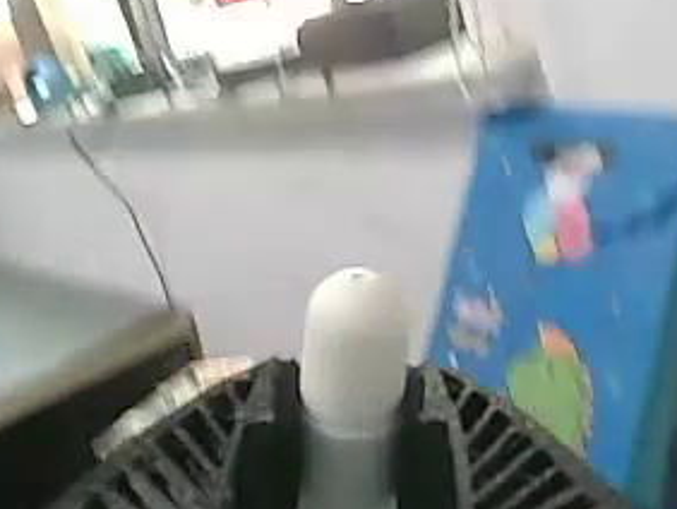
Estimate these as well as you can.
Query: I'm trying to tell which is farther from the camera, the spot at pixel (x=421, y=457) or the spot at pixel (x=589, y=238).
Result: The spot at pixel (x=589, y=238) is farther.
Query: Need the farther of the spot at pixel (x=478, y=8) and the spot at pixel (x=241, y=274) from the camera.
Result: It would be the spot at pixel (x=241, y=274).
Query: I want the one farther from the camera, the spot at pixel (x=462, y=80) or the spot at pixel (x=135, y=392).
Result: Probably the spot at pixel (x=135, y=392).
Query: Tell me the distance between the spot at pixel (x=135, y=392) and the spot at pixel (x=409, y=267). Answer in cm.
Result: approx 53 centimeters
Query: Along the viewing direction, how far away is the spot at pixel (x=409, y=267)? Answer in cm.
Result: Looks like 94 centimeters.
